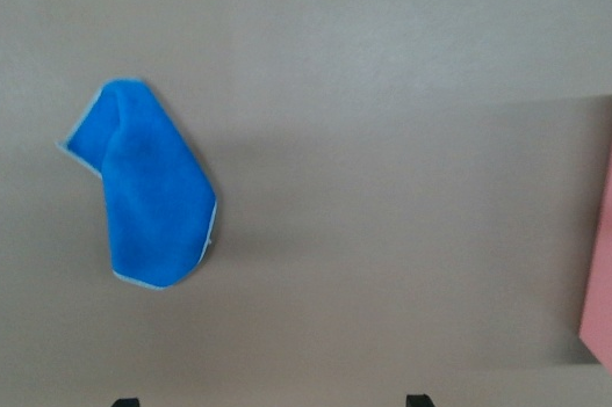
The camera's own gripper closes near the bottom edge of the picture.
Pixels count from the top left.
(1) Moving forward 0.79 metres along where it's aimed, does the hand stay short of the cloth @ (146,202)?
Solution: No.
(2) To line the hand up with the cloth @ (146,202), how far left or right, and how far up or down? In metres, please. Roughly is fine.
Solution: left by 0.16, up by 0.06
